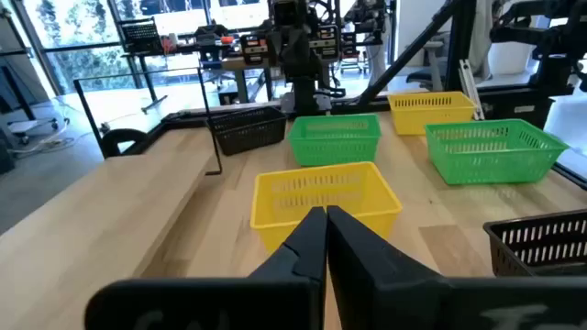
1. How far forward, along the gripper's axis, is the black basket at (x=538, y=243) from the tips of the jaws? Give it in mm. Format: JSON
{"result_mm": 138}
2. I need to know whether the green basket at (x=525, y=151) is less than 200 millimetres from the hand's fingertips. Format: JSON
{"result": false}
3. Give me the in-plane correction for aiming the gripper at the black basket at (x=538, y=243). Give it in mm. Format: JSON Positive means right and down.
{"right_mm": 216, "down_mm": 105}
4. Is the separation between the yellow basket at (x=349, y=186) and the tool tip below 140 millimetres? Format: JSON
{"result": false}
